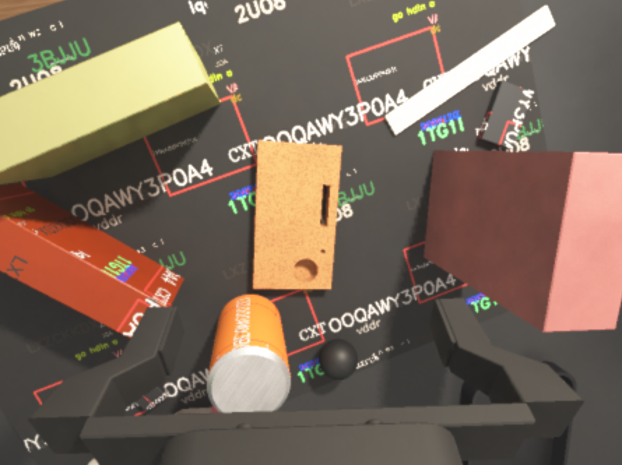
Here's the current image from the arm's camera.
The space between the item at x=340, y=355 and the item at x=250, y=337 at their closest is 1.9 inches.
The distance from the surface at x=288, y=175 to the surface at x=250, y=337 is 6.2 inches.
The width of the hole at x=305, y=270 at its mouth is 1.0 inches.
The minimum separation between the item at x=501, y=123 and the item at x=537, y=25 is 0.6 inches.
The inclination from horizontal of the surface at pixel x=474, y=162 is 90 deg.
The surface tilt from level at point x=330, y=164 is 0 deg.
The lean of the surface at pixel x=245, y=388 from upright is 90 deg.
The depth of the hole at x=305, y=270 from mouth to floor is 0.6 inches.
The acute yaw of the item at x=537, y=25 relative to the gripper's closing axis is 32 deg.
